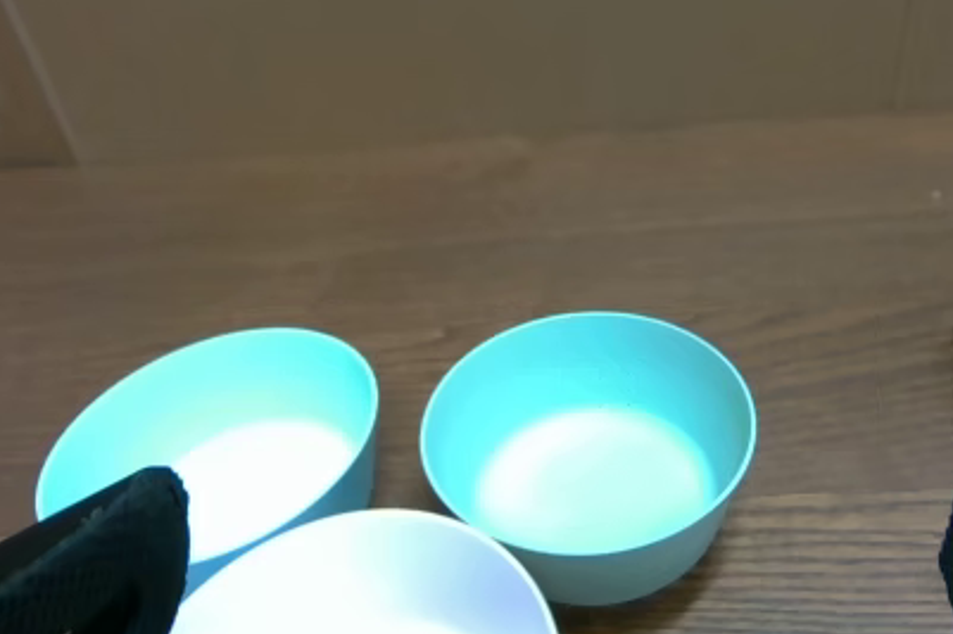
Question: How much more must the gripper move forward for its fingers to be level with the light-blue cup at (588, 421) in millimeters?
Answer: ~192 millimeters

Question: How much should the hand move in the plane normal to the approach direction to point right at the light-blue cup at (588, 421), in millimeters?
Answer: right 6 millimeters / down 146 millimeters

